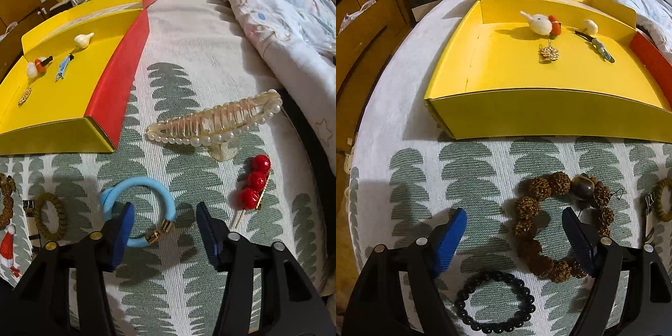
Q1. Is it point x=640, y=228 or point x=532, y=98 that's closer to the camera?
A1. Point x=532, y=98

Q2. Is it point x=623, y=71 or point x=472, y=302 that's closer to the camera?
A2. Point x=472, y=302

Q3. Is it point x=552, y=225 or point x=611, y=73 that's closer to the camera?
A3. Point x=552, y=225

